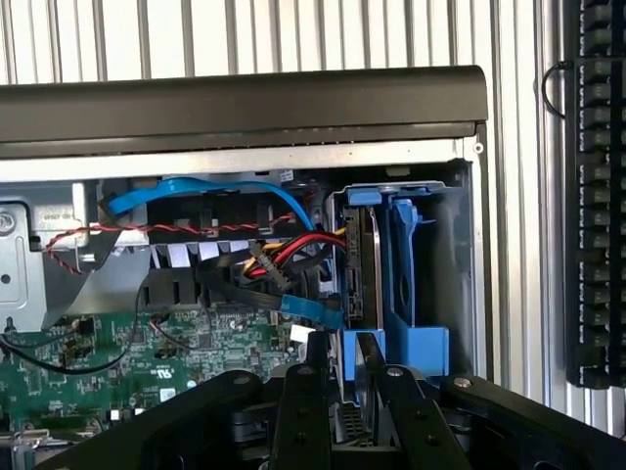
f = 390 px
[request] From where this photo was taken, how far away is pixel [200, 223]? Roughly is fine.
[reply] 0.25 metres
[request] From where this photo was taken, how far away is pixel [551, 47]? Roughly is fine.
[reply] 0.35 metres
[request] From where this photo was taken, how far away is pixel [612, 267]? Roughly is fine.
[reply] 0.33 metres
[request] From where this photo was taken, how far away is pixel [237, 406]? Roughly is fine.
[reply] 0.09 metres
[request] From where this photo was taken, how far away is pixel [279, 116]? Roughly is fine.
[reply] 0.18 metres
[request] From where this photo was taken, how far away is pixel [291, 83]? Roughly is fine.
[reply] 0.18 metres
